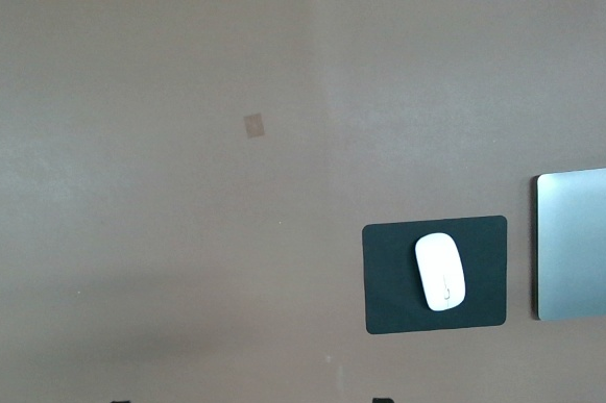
The true width of the mouse seen at <437, 255> is 2.3 inches.
Measured along its longest side, the mouse seen at <437, 255> is about 4.2 inches.
The photo places the mouse seen at <437, 255> at a depth of 22.0 inches.
